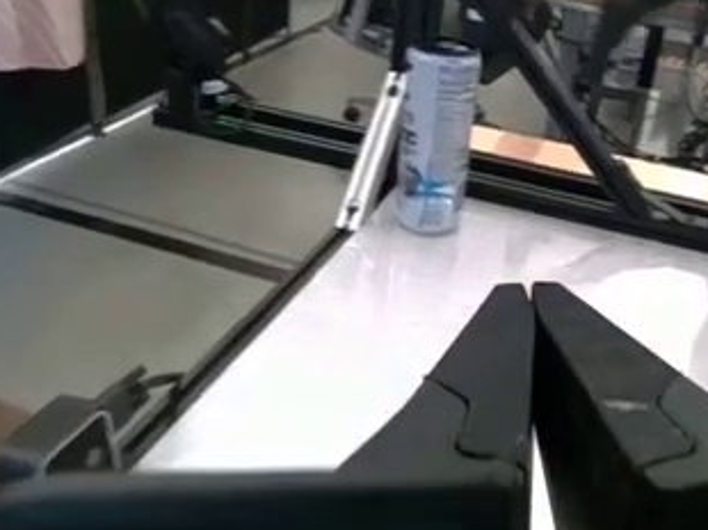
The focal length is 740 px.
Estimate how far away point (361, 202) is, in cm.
63.8
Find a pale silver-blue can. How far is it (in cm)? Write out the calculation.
Position in the image: (437, 135)
Edges: (402, 135), (468, 141)
Size in the image = sqrt((468 - 402)^2 + (141 - 135)^2) = 66 px
Physical size: about 5.4 cm
Depth = focal length * physical size / size in the image = 740 * 5.4 / 66 = 60.5 cm
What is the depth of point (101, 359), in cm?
169.7
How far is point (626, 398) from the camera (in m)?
0.07
